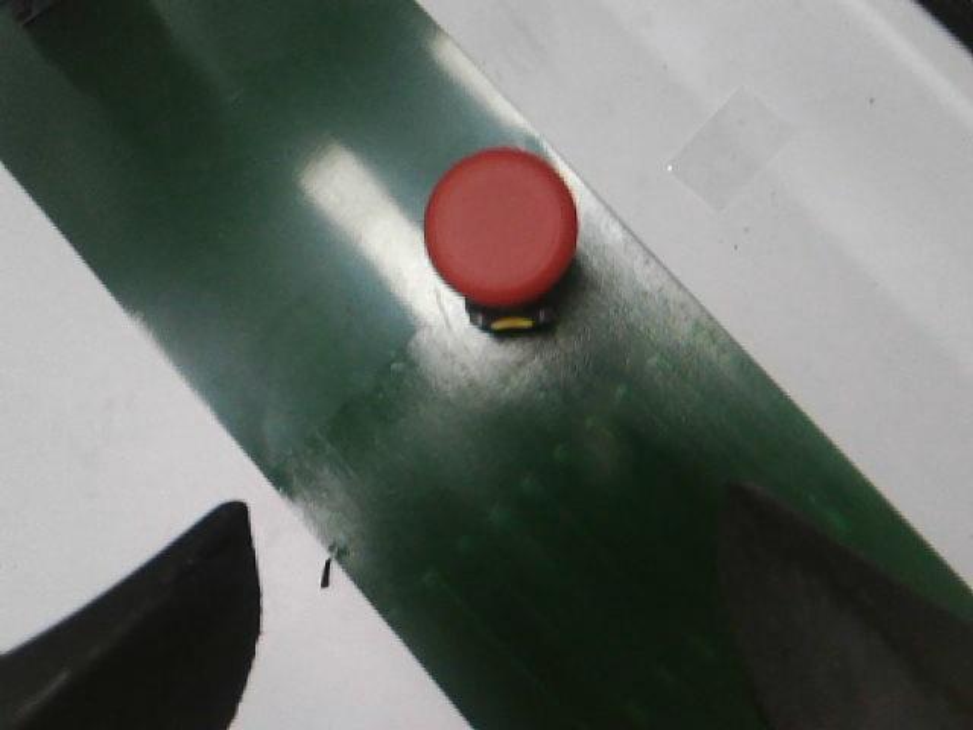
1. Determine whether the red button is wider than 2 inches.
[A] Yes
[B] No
B
